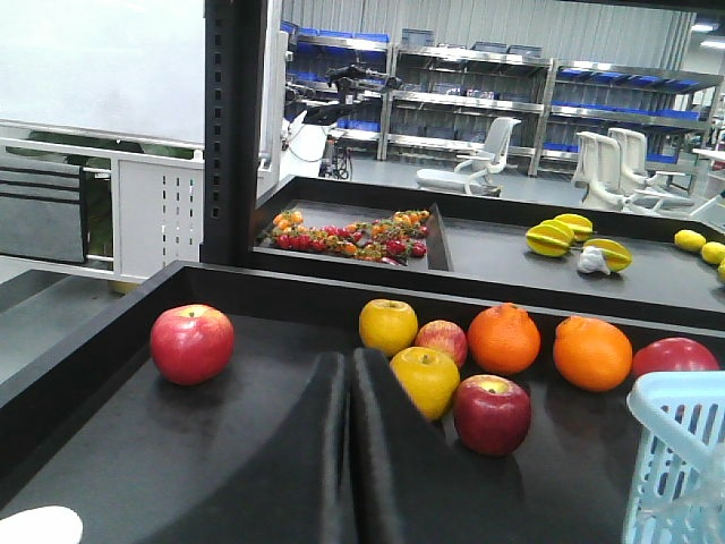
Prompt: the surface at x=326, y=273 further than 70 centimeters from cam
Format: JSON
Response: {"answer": true}

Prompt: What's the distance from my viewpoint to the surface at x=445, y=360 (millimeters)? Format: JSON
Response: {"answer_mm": 642}

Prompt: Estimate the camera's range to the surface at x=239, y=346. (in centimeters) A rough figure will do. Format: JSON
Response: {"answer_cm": 77}

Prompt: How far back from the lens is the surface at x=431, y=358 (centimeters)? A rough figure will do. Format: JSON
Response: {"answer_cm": 64}

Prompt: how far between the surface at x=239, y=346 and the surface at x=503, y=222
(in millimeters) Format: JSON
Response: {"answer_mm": 1065}

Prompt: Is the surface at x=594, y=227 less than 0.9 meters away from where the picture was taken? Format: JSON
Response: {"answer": false}

